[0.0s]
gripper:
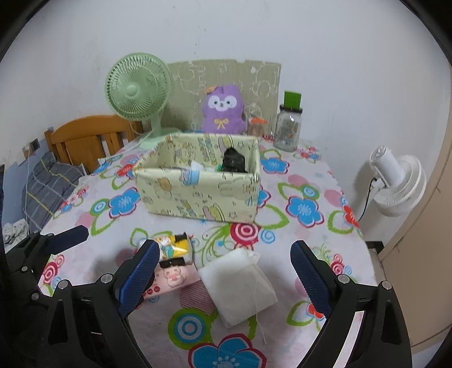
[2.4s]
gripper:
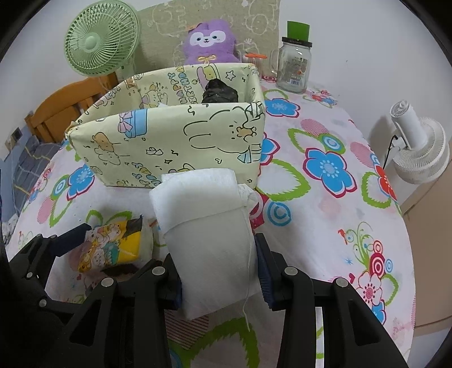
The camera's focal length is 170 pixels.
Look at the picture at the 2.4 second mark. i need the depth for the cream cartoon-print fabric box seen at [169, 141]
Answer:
5.0 inches.
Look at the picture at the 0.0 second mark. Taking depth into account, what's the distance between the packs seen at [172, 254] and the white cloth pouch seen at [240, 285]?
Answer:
3.7 inches.
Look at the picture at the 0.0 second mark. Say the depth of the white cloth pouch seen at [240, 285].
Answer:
7.5 inches.
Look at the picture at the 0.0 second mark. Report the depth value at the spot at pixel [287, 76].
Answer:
18.8 inches.
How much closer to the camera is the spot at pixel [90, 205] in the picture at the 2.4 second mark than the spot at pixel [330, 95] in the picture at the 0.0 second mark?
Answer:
11.7 inches.
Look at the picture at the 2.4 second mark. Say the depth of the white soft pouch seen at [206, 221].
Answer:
3.6 inches.
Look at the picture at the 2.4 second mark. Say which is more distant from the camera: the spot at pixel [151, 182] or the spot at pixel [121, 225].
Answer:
The spot at pixel [151, 182].
